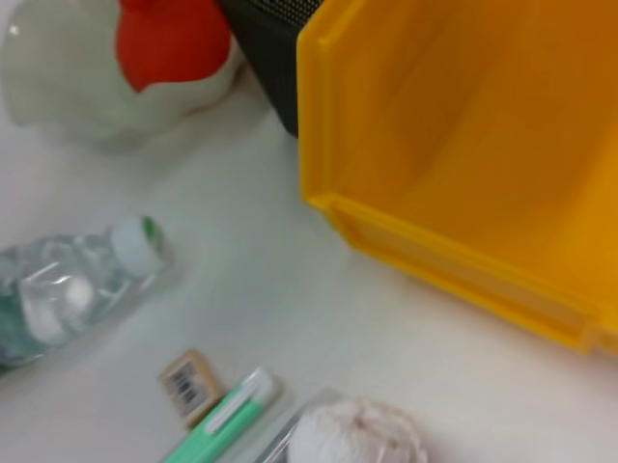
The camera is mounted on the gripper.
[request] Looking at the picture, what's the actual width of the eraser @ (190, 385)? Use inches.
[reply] 0.9 in
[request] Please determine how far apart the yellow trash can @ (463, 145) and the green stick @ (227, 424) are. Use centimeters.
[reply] 18.5 cm
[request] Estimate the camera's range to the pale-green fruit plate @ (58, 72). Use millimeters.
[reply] 431 mm
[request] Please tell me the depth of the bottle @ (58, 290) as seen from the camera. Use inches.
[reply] 12.1 in
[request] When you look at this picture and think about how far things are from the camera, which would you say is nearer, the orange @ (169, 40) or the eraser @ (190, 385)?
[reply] the eraser
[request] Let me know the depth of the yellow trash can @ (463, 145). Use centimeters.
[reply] 31.2 cm
